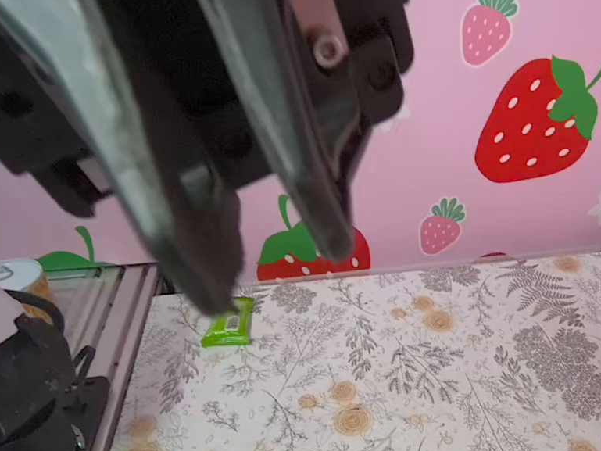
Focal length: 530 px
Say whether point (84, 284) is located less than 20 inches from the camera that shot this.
No.

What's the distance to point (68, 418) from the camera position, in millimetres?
589 millimetres from the camera.

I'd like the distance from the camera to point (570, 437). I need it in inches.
Maybe 18.6 inches.

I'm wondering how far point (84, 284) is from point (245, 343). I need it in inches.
About 10.2 inches.

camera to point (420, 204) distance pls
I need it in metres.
0.776 metres, roughly.

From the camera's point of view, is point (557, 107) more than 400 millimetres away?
Yes.

